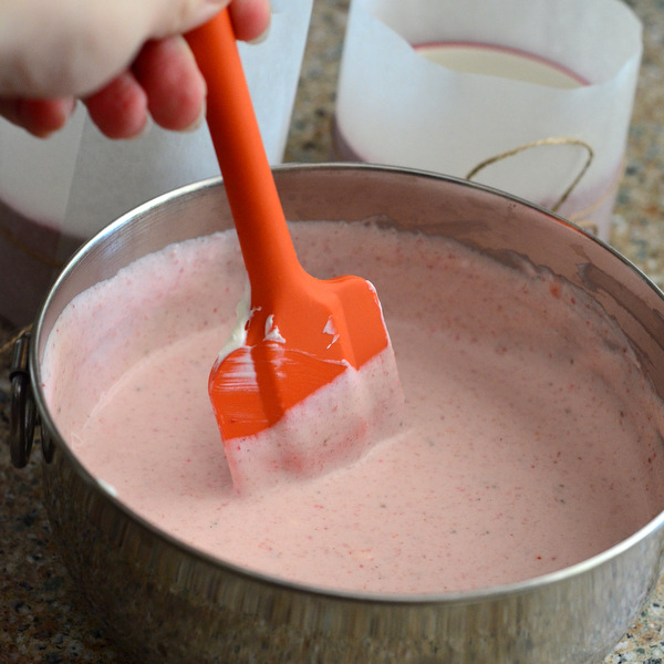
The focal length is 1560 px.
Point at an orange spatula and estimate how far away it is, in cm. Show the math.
Location: (287, 315)
Edge pixels: (217, 17), (323, 471)
Size in the image = √((323 - 217)² + (471 - 17)²) = 466 px
Physical size ≈ 15.4 cm
Depth = focal length × physical size / size in the image = 1560 × 15.4 / 466 = 51.6 cm
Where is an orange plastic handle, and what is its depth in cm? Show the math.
Location: (244, 162)
Edge pixels: (208, 22), (270, 305)
Size in the image = √((270 - 208)² + (305 - 22)²) = 290 px
Physical size ≈ 9.0 cm
Depth = focal length × physical size / size in the image = 1560 × 9.0 / 290 = 48.4 cm
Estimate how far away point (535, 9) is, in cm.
63.5
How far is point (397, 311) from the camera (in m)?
0.600
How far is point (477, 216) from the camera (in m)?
0.554
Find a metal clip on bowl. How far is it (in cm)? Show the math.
Location: (23, 408)
Edge pixels: (19, 336), (27, 464)
Size in the image = √((27 - 19)² + (464 - 336)²) = 128 px
Physical size ≈ 3.8 cm
Depth = focal length × physical size / size in the image = 1560 × 3.8 / 128 = 46.3 cm
